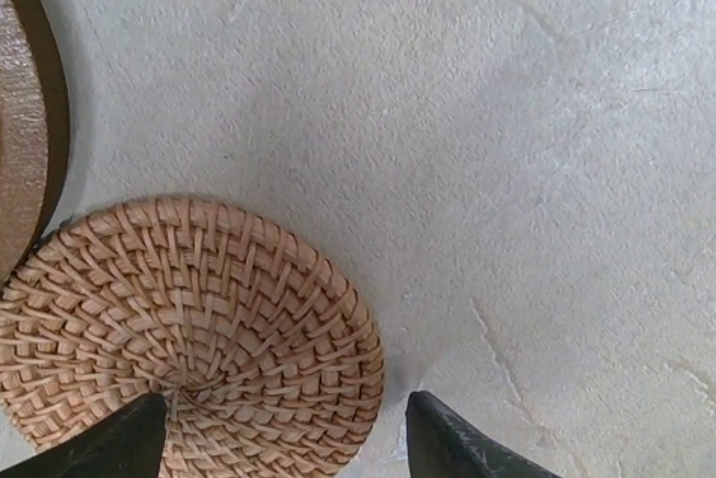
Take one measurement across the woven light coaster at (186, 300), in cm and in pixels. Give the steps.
True size ~ 9.5 cm
Edges: (26, 263), (359, 447)
Apparent size = sqrt((359 - 26)**2 + (447 - 263)**2) = 380 px
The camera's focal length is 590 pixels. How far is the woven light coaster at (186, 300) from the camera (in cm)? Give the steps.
Depth = focal length * true size / apparent size = 590 * 9.5 / 380 = 14.8 cm
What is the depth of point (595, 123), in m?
0.12
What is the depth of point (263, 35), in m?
0.11
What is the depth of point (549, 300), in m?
0.14
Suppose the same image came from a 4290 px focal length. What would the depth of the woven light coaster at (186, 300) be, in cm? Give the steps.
Depth = focal length * true size / apparent size = 4290 * 9.5 / 380 = 107.2 cm
